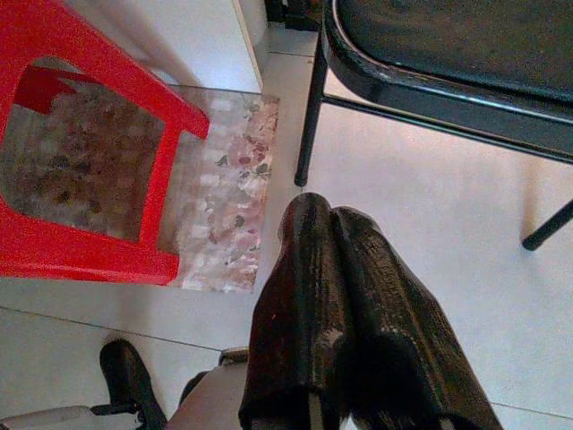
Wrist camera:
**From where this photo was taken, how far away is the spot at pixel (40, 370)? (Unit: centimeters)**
Depth: 61.9 centimeters.

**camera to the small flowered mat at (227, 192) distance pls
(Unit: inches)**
Maybe 25.5 inches.

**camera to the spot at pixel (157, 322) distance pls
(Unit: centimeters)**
Roughly 62.1 centimeters.

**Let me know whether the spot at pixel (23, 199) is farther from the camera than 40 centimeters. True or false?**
true

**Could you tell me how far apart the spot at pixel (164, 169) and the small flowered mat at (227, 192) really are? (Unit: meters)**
0.130 meters

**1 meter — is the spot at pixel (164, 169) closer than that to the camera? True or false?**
true

